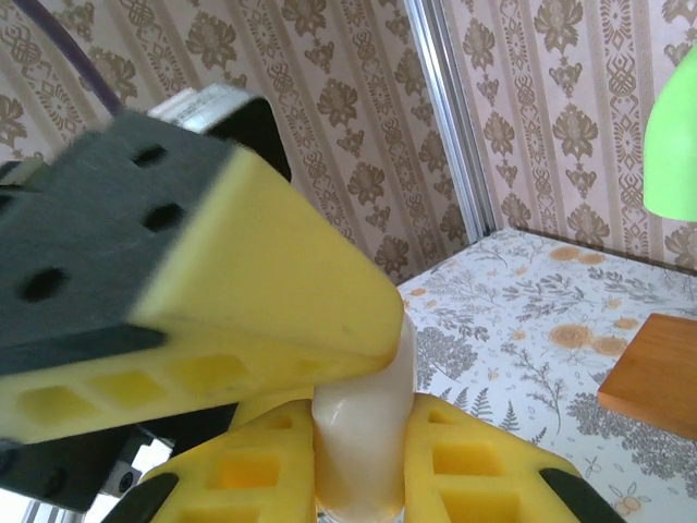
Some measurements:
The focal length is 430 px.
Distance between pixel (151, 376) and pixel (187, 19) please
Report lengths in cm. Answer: 63.5 centimetres
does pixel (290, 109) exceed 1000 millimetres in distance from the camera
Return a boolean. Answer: False
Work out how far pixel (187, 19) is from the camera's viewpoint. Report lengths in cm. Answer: 55.9 centimetres
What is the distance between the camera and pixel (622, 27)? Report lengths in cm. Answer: 43.5 centimetres
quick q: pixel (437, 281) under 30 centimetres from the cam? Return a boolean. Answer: False
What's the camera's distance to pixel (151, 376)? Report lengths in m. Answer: 0.055 metres
